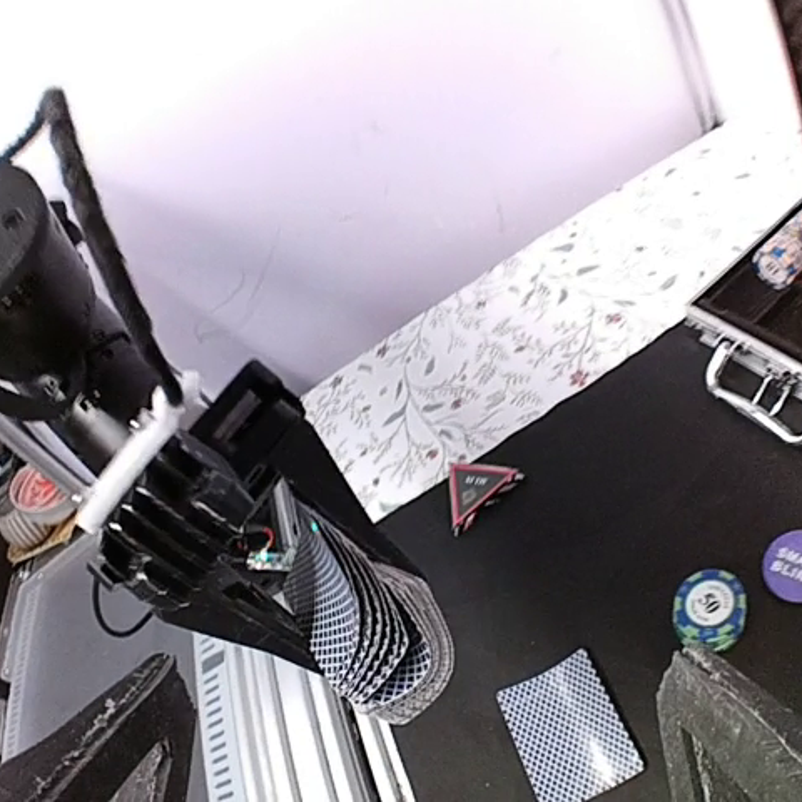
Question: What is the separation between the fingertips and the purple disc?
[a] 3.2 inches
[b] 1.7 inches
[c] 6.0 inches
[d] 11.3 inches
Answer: d

